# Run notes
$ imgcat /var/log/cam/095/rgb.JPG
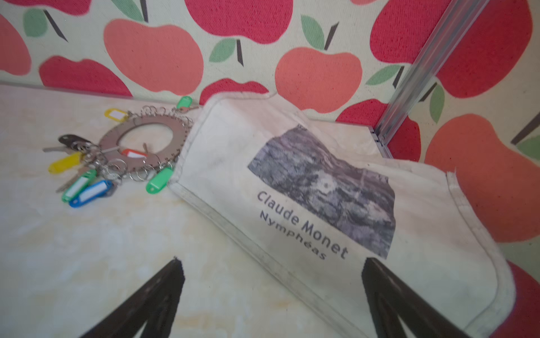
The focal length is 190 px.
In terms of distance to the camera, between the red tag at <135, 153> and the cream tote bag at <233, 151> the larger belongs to the red tag.
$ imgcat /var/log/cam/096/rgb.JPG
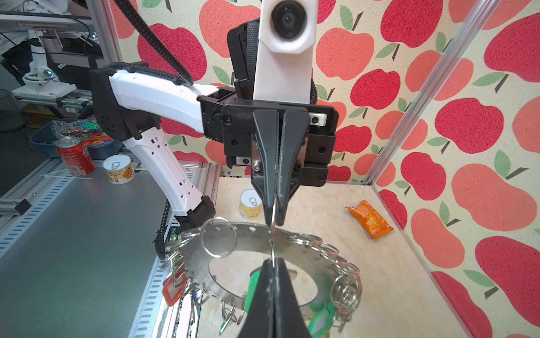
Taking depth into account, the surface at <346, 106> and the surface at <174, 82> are 60 cm apart.
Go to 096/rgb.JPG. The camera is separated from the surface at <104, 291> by 43 cm.
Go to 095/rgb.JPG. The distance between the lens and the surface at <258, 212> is 21 cm.
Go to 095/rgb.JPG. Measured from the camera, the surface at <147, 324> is 8 cm away.
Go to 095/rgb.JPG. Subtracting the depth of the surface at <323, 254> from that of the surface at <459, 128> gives 12 cm.
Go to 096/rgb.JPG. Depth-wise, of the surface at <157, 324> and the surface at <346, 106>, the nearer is the surface at <157, 324>.
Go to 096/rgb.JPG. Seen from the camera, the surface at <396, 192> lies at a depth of 81 cm.
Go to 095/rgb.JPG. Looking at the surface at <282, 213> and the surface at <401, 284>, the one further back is the surface at <282, 213>.
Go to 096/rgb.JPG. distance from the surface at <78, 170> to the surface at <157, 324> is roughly 54 cm
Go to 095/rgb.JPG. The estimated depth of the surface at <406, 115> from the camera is 43 cm.
